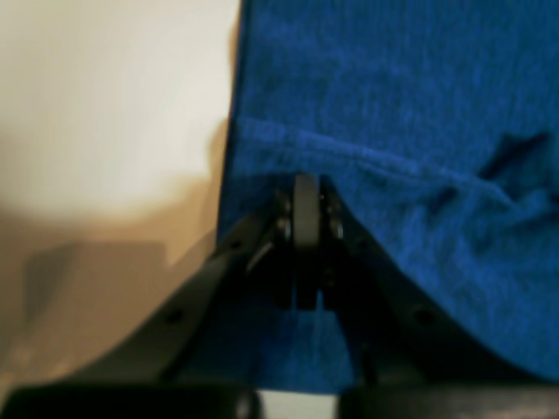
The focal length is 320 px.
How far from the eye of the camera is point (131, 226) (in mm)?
116

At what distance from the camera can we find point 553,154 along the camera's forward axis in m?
0.114

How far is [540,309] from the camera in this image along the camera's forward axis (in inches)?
4.83

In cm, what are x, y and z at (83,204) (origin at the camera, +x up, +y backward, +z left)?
(0.2, -11.6, 6.8)

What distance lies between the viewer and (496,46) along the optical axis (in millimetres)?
113

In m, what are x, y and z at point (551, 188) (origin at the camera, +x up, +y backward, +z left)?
(0.008, -0.116, -0.107)

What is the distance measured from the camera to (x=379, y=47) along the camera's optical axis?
11.2cm

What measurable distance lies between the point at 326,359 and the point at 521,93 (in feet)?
0.413

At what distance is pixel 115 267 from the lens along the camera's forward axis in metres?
0.118

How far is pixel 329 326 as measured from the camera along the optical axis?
0.374 feet

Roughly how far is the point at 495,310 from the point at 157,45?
0.162 meters

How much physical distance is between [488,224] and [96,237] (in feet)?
0.479

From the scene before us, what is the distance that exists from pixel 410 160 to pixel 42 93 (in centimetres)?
13.1

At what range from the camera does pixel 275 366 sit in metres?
0.115

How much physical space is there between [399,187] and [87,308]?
0.401 ft

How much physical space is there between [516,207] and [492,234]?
1.4 centimetres

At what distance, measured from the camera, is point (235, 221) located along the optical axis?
11.6 cm

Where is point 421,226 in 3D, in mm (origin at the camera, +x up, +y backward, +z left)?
(-6, -116, -54)
